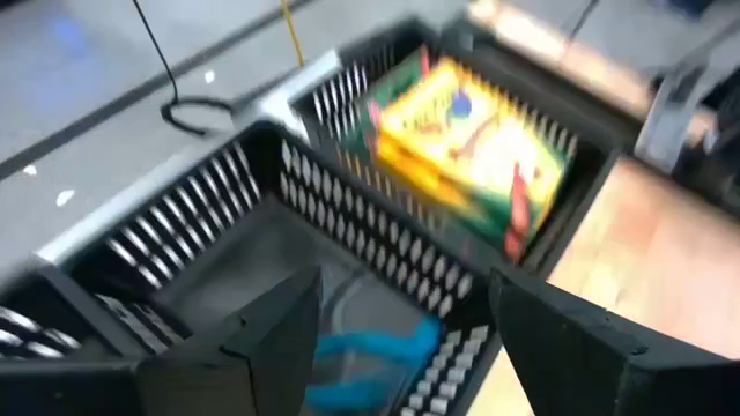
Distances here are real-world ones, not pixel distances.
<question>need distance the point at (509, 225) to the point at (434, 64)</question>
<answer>11.7 cm</answer>
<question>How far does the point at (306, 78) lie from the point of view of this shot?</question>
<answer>20.5 cm</answer>
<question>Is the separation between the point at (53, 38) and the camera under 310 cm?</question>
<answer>yes</answer>
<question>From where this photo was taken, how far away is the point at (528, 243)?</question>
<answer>18.2 cm</answer>
